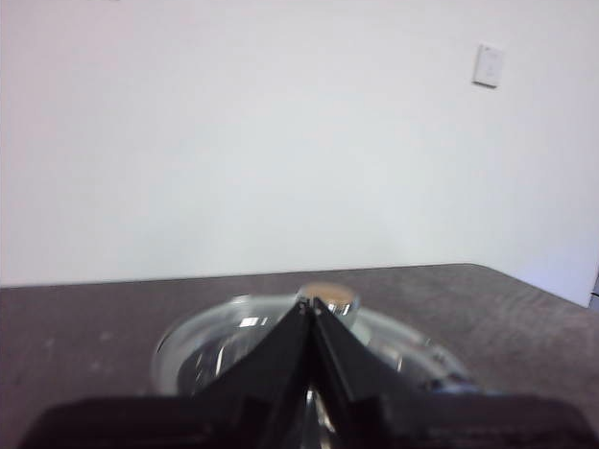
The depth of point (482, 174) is 112.7 cm.
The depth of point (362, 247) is 101.4 cm.
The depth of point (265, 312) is 40.8 cm.
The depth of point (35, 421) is 42.8 cm.
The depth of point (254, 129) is 83.2 cm.
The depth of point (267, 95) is 82.8 cm.
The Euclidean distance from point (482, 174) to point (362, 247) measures 39.3 cm.
